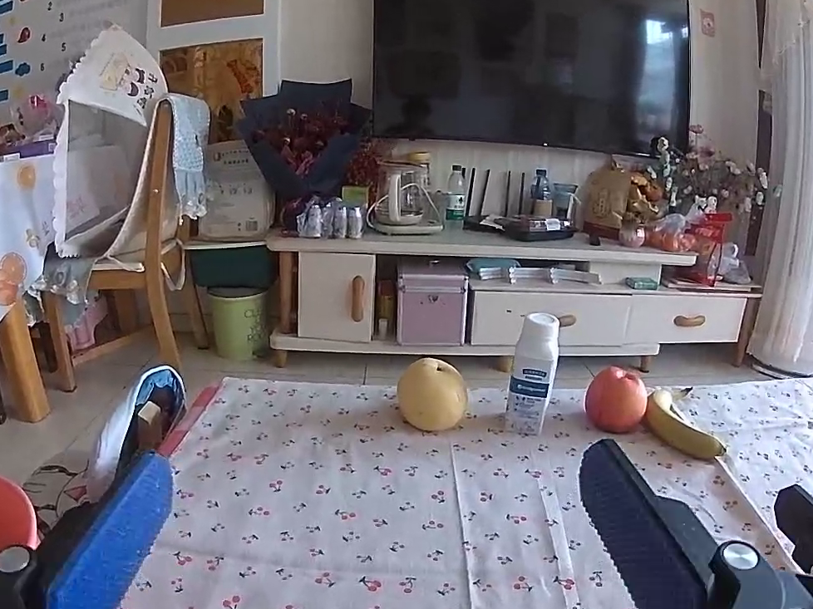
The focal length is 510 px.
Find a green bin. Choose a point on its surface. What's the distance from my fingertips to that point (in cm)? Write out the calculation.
Where the fingertips would meet: at (373, 439), depth ≈ 13.1 cm
Green bin: at (237, 309), depth ≈ 168.2 cm
Ahead = object depth − fingertip depth = 168.2 − 13.1 = 155.1 cm
Right of the fingertips ≈ -46.3 cm
Down from the fingertips ≈ -2.6 cm
Total distance = √(ahead² + right² + down²) = √(155.1² + (-46.3)² + (-2.6)²) = 161.9 cm
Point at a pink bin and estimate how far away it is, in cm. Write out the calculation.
Position in the image: (431, 287)
Edge pixels: (430, 345), (433, 259)
Size in pixels = √((433 − 430)² + (345 − 259)²) = 86 px
Real size ≈ 27.2 cm
Distance = focal length × real size ÷ size in pixels = 510 × 27.2 ÷ 86 = 161.3 cm
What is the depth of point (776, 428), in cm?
51.4
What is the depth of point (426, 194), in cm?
169.0
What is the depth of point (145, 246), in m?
1.395
